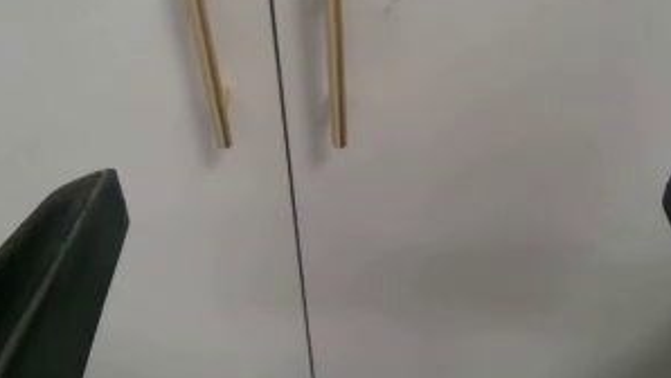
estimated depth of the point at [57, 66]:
18.5 in
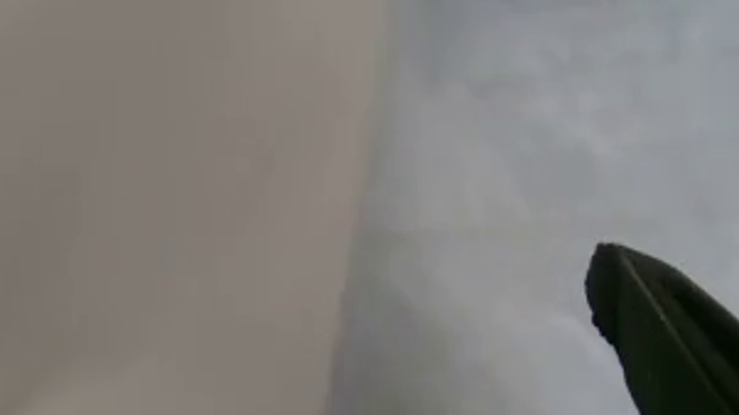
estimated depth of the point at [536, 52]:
28.6 in
